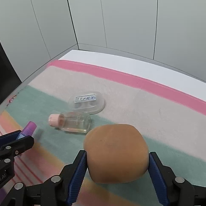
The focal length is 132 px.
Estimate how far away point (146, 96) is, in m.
0.209
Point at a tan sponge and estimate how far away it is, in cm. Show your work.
Position in the image: (115, 154)
Edge pixels: (87, 160), (147, 146)
Apparent size = √((147 - 87)² + (160 - 146)²) = 62 px
Physical size ≈ 5.4 cm
Distance = focal length · physical size / apparent size = 132 · 5.4 / 62 = 11.5 cm
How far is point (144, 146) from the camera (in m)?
0.113
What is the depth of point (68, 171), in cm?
8.2
